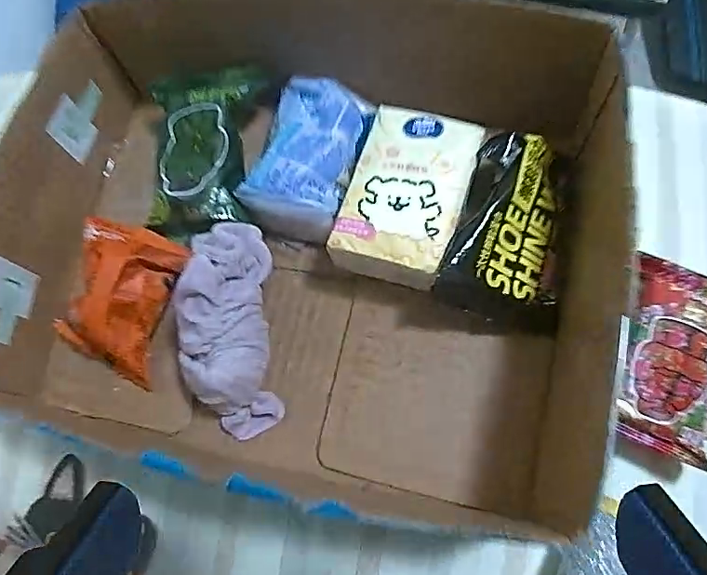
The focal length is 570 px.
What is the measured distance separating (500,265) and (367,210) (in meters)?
0.074

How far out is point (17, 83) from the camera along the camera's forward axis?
1.462 ft

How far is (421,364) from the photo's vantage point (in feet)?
1.032

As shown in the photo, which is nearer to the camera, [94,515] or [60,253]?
[94,515]

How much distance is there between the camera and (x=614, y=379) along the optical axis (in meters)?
0.198

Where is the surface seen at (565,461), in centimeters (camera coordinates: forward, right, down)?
(23.5, 9.4, 7.7)

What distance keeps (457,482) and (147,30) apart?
1.091 ft

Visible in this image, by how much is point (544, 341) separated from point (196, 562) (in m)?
0.241

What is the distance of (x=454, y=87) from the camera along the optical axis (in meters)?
0.330

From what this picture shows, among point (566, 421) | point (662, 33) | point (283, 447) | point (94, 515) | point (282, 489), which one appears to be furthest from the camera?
point (662, 33)

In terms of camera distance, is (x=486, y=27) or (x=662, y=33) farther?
(x=662, y=33)

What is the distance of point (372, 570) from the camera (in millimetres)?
290

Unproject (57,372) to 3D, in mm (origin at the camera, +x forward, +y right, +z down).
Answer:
(342, -198, 54)

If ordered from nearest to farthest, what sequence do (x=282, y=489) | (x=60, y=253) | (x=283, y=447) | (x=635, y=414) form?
(x=282, y=489)
(x=635, y=414)
(x=283, y=447)
(x=60, y=253)

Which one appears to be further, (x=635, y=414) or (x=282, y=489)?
(x=635, y=414)

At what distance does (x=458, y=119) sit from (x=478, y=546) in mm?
260

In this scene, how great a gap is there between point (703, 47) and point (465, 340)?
3.890ft

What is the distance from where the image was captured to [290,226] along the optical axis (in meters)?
0.336

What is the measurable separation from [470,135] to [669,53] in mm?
1091

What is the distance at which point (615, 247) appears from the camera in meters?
0.228

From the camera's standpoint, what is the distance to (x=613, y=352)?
0.676ft

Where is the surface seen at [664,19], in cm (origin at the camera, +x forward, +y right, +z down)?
(107.7, 70.8, -63.4)

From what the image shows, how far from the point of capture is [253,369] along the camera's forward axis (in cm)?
29.4
